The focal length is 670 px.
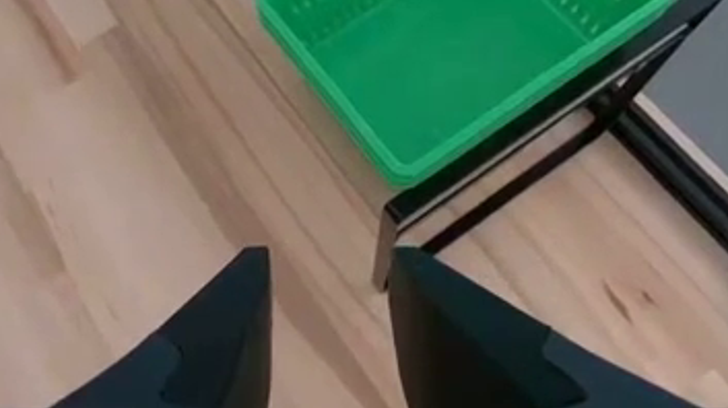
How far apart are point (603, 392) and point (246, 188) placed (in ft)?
1.476

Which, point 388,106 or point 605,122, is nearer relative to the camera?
point 388,106

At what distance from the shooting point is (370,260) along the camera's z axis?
1.601 feet

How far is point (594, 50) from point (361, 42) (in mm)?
114

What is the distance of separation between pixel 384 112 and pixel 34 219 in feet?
1.016

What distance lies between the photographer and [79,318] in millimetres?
468

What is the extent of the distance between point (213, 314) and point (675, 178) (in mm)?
482

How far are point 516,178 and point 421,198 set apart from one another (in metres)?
0.221

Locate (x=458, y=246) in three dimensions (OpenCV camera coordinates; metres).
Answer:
(0.065, 0.029, 0.494)

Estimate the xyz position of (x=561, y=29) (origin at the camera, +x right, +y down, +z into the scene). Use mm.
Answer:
(99, -89, 351)

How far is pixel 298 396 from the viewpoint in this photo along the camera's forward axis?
458 mm

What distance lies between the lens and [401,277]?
0.332 ft

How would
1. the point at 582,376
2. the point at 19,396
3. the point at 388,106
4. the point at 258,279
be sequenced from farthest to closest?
the point at 19,396
the point at 388,106
the point at 258,279
the point at 582,376

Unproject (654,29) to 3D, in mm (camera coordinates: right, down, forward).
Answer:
(136, -83, 332)

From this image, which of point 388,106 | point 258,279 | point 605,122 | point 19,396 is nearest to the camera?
point 258,279

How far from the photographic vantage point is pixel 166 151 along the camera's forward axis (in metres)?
0.508

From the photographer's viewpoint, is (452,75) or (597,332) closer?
(452,75)

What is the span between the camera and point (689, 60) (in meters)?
1.466

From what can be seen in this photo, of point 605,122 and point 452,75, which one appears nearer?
point 452,75

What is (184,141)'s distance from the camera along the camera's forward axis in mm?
511

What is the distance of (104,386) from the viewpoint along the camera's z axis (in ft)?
0.201

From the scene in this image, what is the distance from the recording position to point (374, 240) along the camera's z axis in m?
0.493

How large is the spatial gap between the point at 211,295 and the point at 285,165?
1.404 feet
